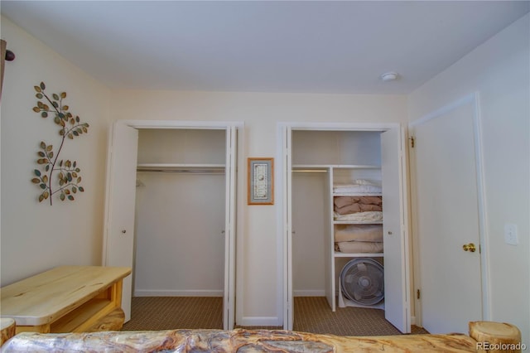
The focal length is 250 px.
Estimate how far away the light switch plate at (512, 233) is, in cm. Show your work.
Edge pixels: (510, 223), (511, 244)
Actual span ≈ 13.5 cm
Span in pixels = sqrt((511 - 510)^2 + (244 - 223)^2) = 21 px
Depth = focal length * actual span / span in pixels = 250 * 13.5 / 21 = 160.7 cm
